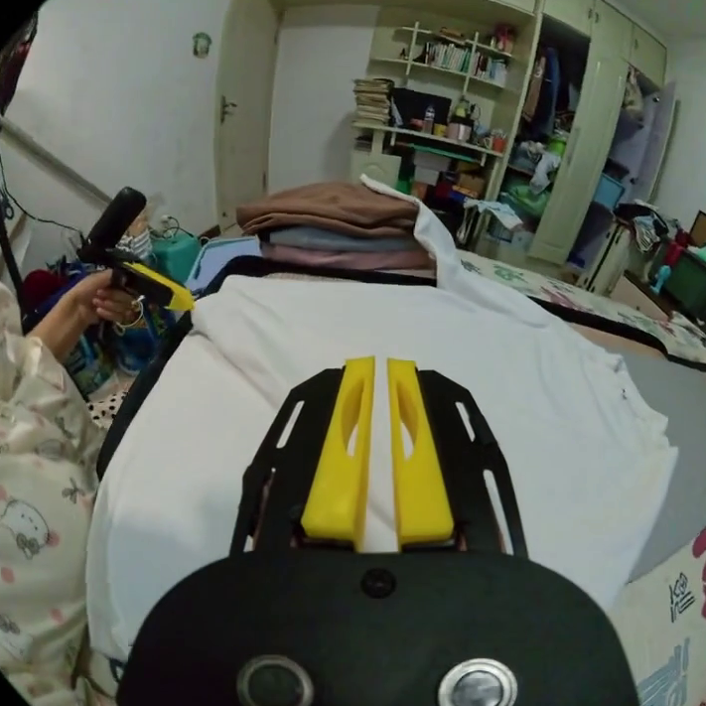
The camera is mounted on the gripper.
depth check: the spot at pixel (534, 341) vs the spot at pixel (515, 194), which is farther
Answer in JSON.
=> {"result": "spot at pixel (515, 194)"}
Identify the one closer to the camera: the spot at pixel (567, 180) or the spot at pixel (365, 277). Answer in JSON.
=> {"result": "spot at pixel (365, 277)"}
Camera-to-spot at pixel (480, 180) range in metres? Answer in JSON.
=> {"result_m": 2.70}
Now find how far the spot at pixel (534, 341) is from the spot at pixel (315, 149). In metres, please. Answer in JSON.
=> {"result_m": 3.90}
